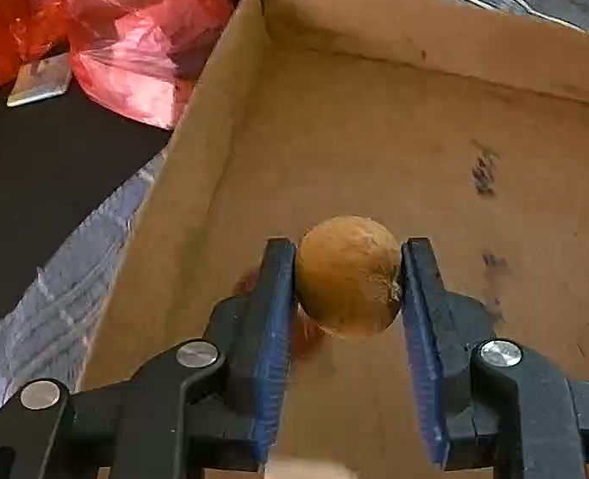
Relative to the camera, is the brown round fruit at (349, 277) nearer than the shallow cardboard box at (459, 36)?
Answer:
Yes.
